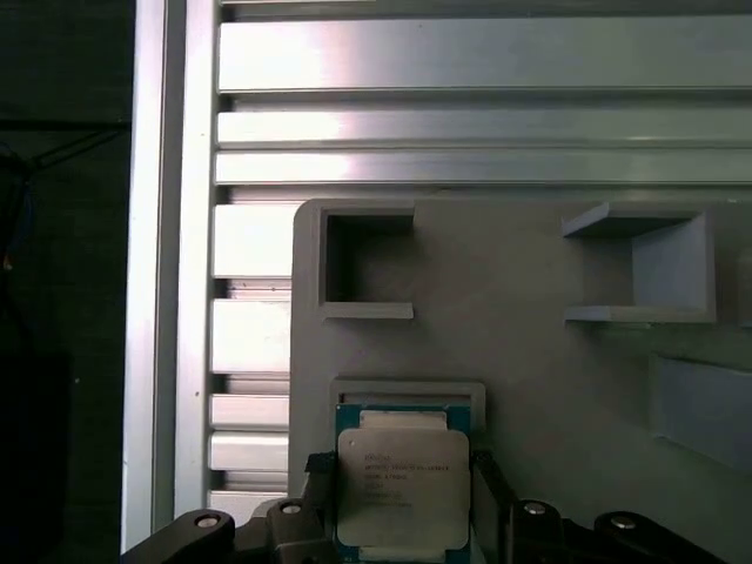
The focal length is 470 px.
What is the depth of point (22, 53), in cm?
111.0
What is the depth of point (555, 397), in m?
0.18
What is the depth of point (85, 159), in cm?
107.4
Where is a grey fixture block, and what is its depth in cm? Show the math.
Location: (659, 247)
Opposite edges: (584, 263), (713, 263)
Span in pixels = 713 - 584 = 129 px
Actual span ≈ 4.6 cm
Distance = focal length * actual span / span in pixels = 470 * 4.6 / 129 = 16.8 cm
